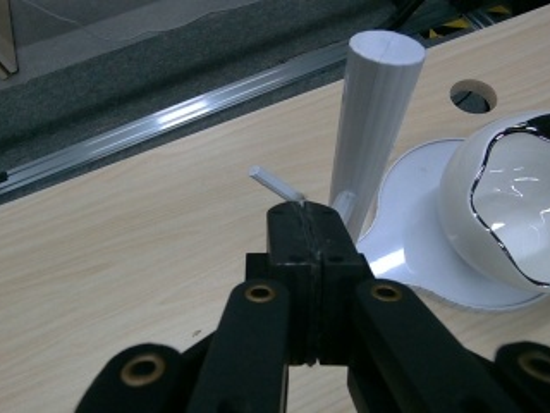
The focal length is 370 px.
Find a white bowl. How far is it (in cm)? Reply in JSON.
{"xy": [537, 197], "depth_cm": 31.4}
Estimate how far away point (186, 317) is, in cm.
32.8
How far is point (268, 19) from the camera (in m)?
1.487
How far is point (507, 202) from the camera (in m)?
0.325
